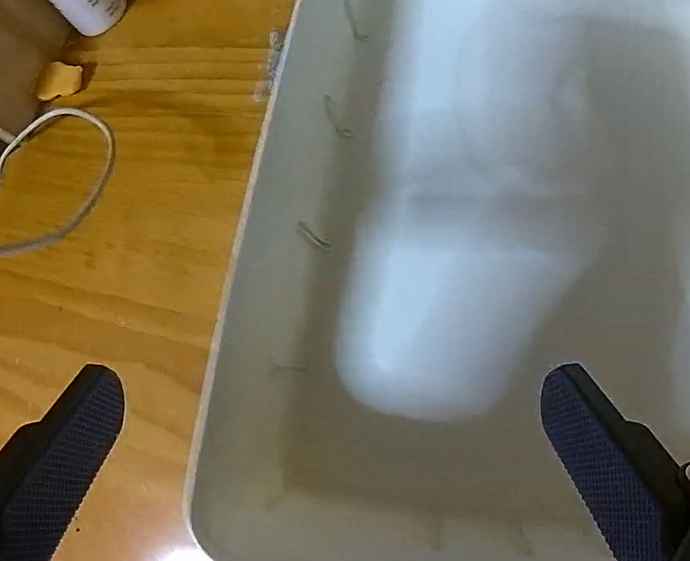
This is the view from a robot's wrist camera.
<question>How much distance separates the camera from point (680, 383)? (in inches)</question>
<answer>8.1 inches.</answer>
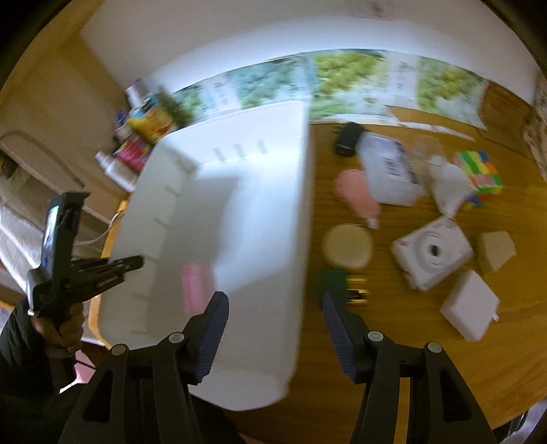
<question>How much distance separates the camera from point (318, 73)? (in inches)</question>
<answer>11.6 inches.</answer>
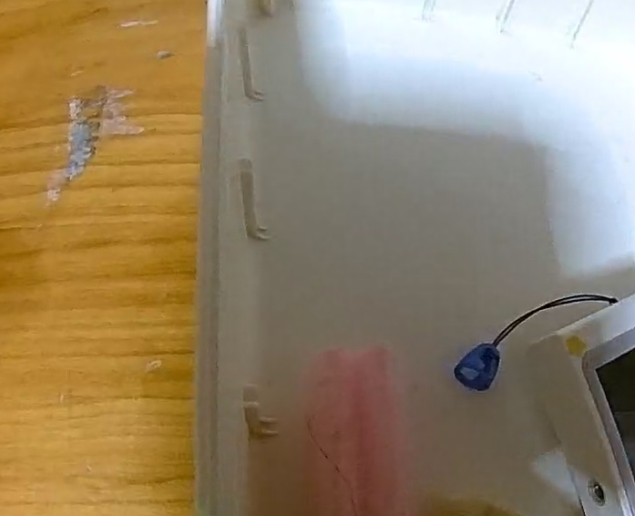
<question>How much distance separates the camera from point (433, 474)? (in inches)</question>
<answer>5.7 inches.</answer>
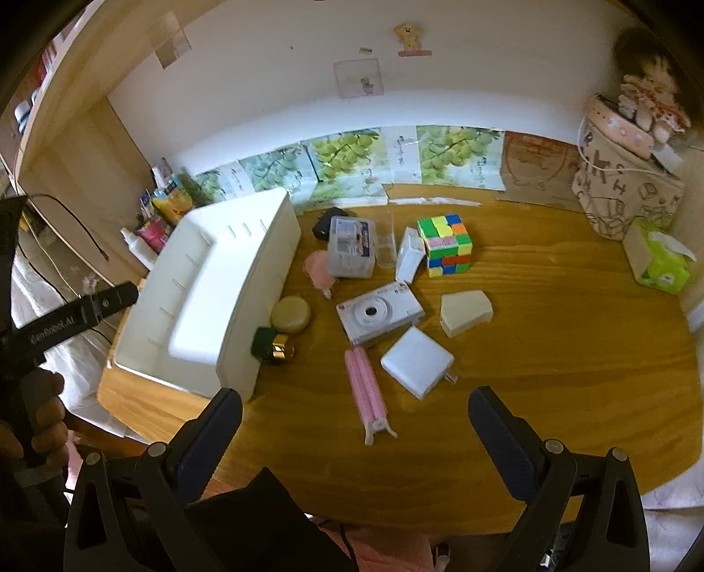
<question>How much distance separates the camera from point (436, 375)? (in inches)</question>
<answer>10.0 inches.</answer>
